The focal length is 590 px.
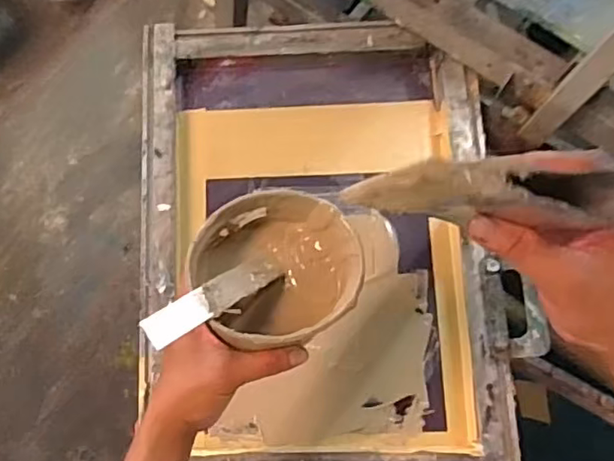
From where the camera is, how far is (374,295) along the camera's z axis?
70.7cm

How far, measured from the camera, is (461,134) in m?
0.75

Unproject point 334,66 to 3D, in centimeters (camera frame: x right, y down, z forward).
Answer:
(2.6, -20.2, 79.8)

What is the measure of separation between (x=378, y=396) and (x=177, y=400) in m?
0.31

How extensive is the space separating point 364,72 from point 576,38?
22.9 centimetres

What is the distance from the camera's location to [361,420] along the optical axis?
0.66 m

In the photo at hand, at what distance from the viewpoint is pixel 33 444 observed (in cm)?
121.5

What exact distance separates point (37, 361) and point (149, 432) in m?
1.04

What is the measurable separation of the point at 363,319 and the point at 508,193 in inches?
16.81

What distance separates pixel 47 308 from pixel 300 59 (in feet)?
3.06

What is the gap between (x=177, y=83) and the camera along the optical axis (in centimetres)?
76.6

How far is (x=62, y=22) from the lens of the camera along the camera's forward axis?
166.3 cm

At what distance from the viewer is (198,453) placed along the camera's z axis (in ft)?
1.96

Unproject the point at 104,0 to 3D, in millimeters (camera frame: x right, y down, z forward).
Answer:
(-593, -650, 1707)

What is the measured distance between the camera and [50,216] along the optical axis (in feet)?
4.70

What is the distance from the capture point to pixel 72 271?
1.38 m

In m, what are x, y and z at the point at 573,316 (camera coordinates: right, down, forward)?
(0.144, 0.051, 0.353)

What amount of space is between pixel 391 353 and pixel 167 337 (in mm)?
382
